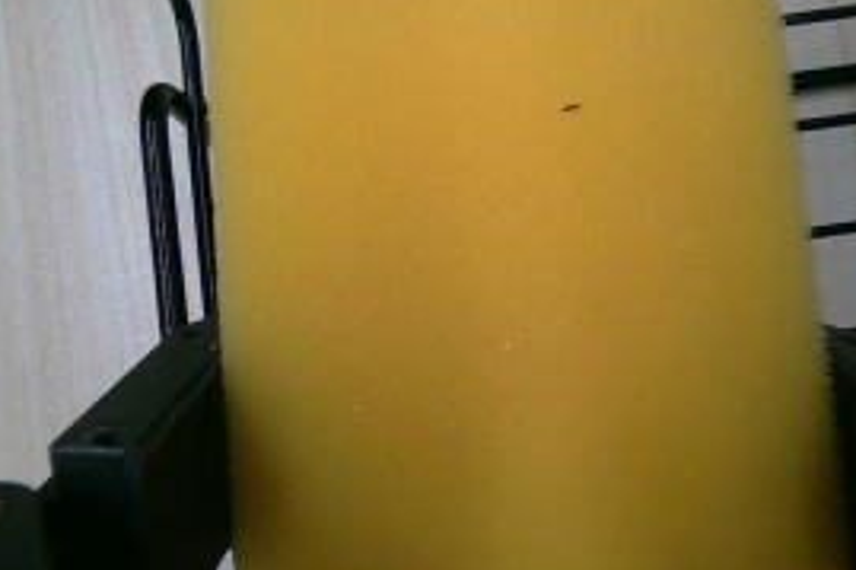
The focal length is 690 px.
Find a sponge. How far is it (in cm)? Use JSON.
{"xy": [507, 300], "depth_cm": 6.9}
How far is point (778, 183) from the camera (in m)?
0.073
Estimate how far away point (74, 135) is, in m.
0.153
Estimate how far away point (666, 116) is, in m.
0.070
